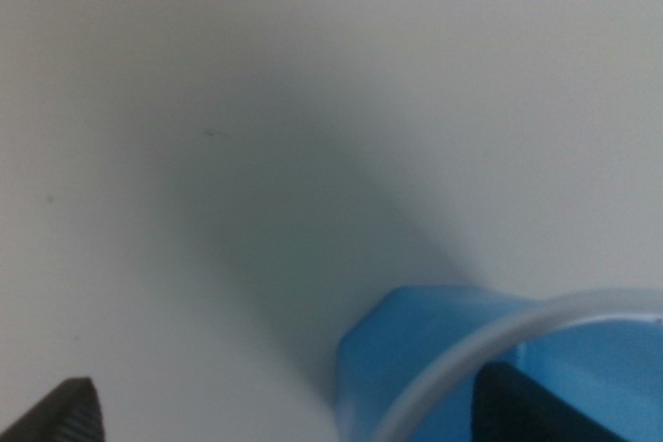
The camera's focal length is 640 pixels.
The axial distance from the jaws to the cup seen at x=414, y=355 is 3.4 cm.
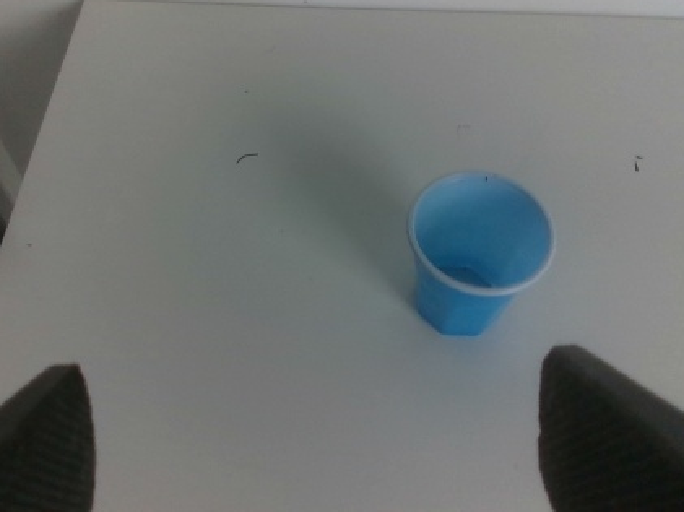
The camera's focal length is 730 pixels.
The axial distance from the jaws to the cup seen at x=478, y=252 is 28.6 cm.
